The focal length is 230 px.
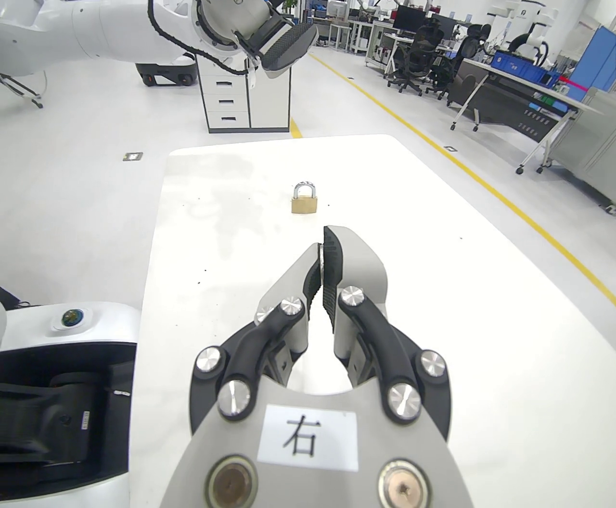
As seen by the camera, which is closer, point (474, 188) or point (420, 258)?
point (420, 258)

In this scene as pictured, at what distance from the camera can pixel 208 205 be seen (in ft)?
1.377

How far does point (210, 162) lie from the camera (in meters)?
0.517

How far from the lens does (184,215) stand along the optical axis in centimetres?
39.8

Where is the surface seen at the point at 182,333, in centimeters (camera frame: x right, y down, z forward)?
(-15.2, 10.8, 26.3)

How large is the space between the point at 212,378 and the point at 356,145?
635 millimetres

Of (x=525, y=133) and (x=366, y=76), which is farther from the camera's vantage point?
(x=366, y=76)

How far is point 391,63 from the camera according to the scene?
12.552ft

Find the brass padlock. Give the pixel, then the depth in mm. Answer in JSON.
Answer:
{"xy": [304, 198], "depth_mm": 394}

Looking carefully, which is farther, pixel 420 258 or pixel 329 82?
pixel 329 82

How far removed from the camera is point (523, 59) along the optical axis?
1.993 m

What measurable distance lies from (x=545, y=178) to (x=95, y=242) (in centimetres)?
370.2

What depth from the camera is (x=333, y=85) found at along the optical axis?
11.332 ft

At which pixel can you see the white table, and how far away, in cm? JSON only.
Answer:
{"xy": [201, 230], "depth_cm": 37.6}

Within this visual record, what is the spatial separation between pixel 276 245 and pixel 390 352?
30.3 cm

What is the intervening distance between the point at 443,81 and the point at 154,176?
4311 mm

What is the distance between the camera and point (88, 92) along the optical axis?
108.85 inches

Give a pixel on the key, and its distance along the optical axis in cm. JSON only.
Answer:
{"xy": [322, 261], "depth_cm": 11.7}

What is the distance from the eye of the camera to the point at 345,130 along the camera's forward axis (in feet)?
7.943

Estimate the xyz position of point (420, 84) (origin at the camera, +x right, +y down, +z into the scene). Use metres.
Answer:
(1.853, -2.700, 3.857)
